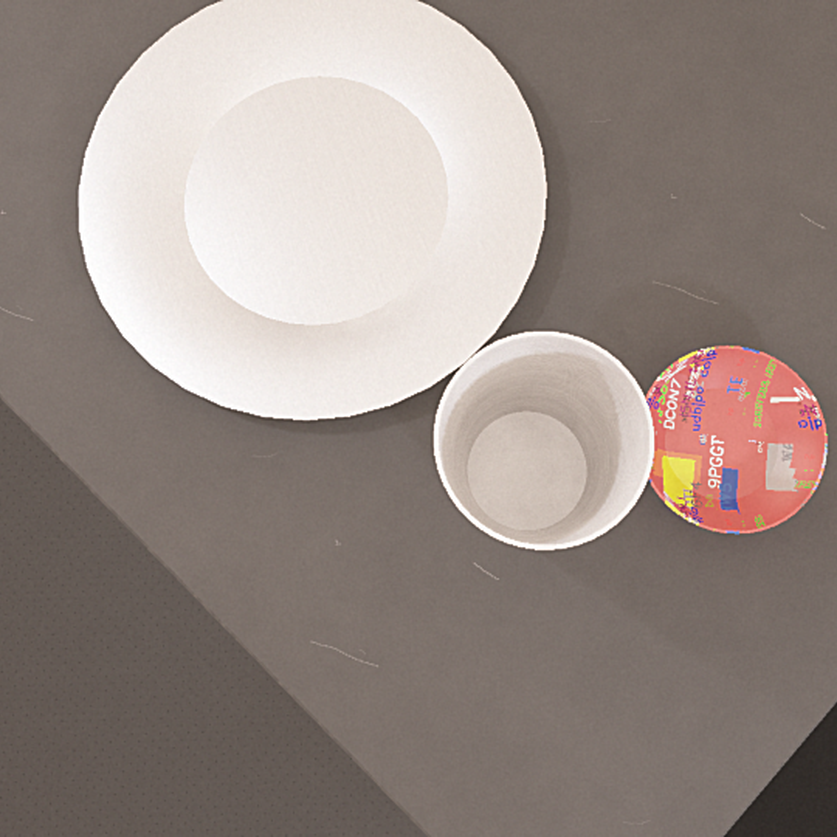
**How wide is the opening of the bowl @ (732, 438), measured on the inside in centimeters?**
Approx. 10 centimetres.

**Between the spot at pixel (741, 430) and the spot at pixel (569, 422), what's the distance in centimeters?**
Approx. 10 centimetres.

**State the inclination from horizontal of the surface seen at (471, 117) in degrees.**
Approx. 8 degrees.

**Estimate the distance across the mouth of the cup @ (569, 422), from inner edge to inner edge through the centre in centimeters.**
Approx. 9 centimetres.

